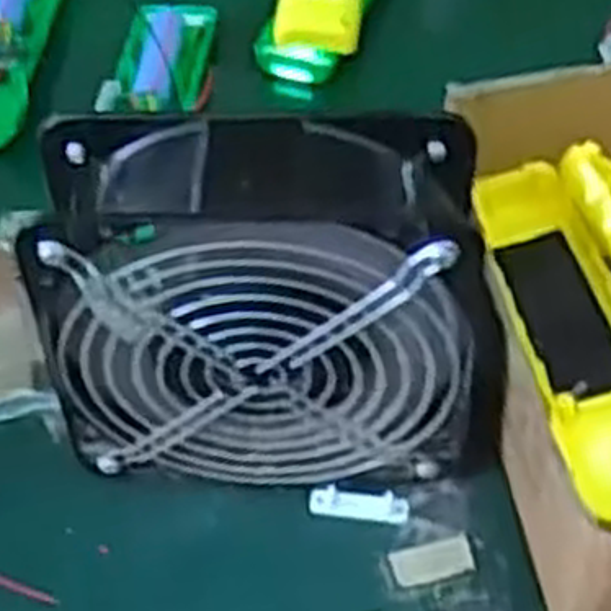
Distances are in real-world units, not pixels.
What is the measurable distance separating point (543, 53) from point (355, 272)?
0.660m

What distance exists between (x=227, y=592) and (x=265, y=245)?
149 millimetres

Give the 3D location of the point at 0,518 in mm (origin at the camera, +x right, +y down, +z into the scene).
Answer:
(-120, 84, 500)

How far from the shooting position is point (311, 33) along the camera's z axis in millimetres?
662

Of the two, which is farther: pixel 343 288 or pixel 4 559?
pixel 4 559

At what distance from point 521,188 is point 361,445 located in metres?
0.138

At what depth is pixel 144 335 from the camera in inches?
17.06

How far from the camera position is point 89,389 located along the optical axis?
458mm

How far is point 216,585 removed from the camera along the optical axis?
48.2 cm

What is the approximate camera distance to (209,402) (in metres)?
0.462

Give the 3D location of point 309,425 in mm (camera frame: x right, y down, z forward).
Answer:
(1, 44, 469)

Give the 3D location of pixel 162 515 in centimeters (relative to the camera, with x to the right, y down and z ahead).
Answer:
(-5.6, 8.2, 50.1)

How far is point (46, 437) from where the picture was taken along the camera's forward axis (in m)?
0.525

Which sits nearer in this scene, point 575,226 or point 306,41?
point 575,226

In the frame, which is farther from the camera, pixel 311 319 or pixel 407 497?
pixel 407 497

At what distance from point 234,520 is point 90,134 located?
0.161 meters

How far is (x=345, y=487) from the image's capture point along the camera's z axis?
50.2cm

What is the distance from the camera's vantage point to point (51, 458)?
1.698 ft

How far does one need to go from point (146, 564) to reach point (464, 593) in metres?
0.120

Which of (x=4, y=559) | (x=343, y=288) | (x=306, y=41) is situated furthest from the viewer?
(x=306, y=41)

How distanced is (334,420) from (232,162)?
0.109m

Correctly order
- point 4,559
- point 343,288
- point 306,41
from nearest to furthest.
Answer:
point 343,288 < point 4,559 < point 306,41

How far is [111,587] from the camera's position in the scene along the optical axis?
0.481 metres
